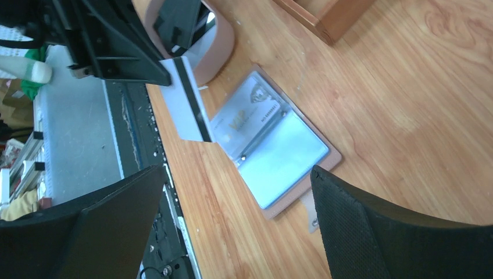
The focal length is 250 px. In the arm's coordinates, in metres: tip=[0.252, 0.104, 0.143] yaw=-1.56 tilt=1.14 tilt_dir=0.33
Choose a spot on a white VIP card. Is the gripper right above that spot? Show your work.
White VIP card: at (250, 108)
Where the gripper would land: (310, 176)
Offset right in the image ≈ -0.063 m
Offset up in the image ≈ 0.078 m
Image right, in the arm's axes = (cos(yaw), sin(yaw)) = (cos(-1.56), sin(-1.56)) = (0.011, -1.000)
Image up, in the arm's axes = (-sin(yaw), cos(yaw)) = (1.000, 0.011)
Move = offset right × image right + offset up × image up = -0.063 × (0.011, -1.000) + 0.078 × (1.000, 0.011) = (0.077, 0.064) m
Target = tip + move = (0.252, 0.104) + (0.077, 0.064) = (0.329, 0.168) m
Length of the move = √(0.077² + 0.064²) = 0.100 m
Lined up (within 0.02 m)? 0.100 ≥ 0.02, so no
